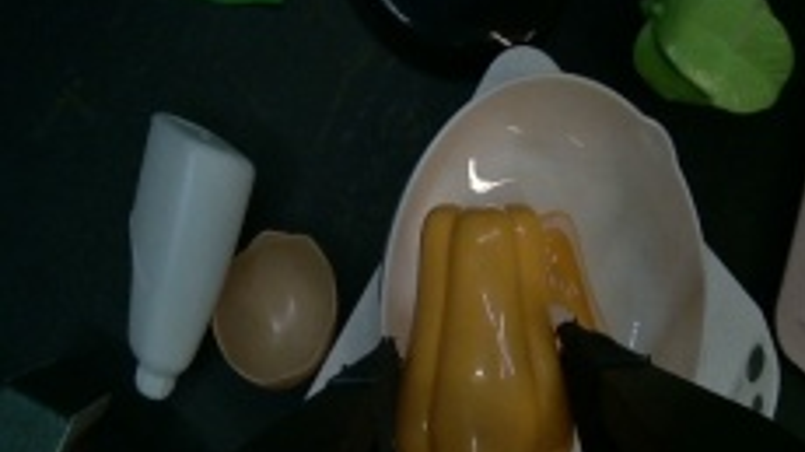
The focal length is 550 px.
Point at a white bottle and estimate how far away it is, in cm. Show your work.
Location: (194, 190)
Opposite edges: (129, 249), (225, 271)
Apparent size = √((225 - 129)² + (271 - 249)²) = 98 px
Real size ≈ 3.1 cm
Depth = focal length · real size / apparent size = 550 · 3.1 / 98 = 17.4 cm
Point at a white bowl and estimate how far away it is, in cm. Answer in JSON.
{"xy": [568, 141], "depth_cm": 20.4}
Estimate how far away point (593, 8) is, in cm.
25.2
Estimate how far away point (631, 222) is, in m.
0.211
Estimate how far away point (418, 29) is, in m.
0.227
